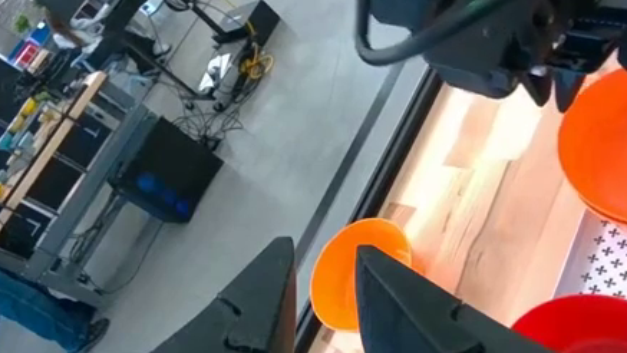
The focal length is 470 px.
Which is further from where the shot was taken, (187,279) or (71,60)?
(71,60)

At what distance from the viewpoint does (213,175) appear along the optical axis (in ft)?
9.286

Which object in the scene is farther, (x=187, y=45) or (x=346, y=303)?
(x=187, y=45)

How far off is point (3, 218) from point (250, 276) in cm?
288.2

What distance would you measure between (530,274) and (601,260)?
5.3 centimetres

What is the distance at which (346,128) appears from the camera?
7.395ft

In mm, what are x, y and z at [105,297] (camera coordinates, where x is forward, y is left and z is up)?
(2981, 1382, -805)

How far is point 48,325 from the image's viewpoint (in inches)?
99.23

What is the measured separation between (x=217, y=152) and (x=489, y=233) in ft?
8.904

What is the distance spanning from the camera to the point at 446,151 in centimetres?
53.1

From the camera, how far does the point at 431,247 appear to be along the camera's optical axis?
473 millimetres

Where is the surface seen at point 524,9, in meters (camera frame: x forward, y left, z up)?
(0.232, -0.102, 0.081)

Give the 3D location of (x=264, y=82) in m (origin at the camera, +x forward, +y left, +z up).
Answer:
(3.142, 0.334, 0.635)

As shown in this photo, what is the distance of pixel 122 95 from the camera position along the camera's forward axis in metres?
3.064

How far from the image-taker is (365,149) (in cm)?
207.1

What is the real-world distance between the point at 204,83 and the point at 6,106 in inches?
68.77

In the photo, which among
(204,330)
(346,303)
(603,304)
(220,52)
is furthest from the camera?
(220,52)

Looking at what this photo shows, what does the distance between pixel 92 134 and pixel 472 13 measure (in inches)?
137.95

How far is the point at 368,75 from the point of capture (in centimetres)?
239.2

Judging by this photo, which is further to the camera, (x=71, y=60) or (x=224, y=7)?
(x=224, y=7)

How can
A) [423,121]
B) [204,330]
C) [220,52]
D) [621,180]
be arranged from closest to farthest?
1. [204,330]
2. [621,180]
3. [423,121]
4. [220,52]

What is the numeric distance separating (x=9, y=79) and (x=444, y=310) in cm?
444.7

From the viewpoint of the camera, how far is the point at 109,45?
317.9 cm
